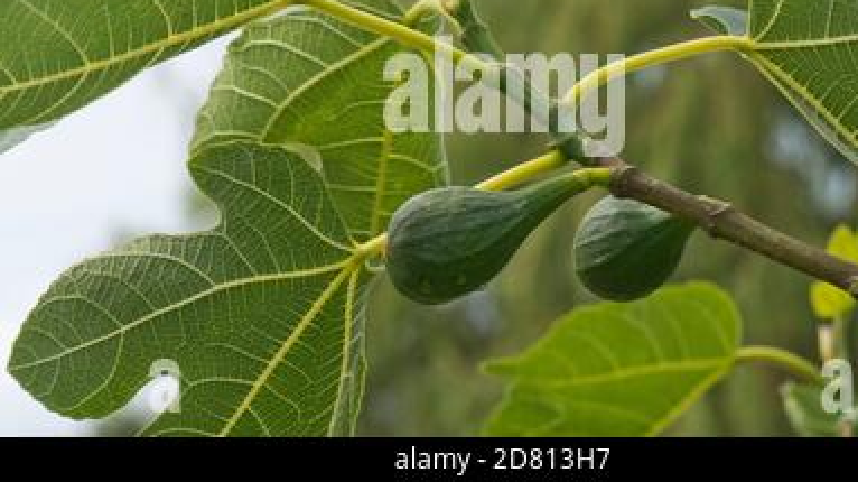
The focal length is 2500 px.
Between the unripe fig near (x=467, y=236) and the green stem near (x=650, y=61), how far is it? 7.7 cm
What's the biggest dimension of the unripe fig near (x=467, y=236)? 5.8 cm
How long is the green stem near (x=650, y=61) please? 5.2 cm
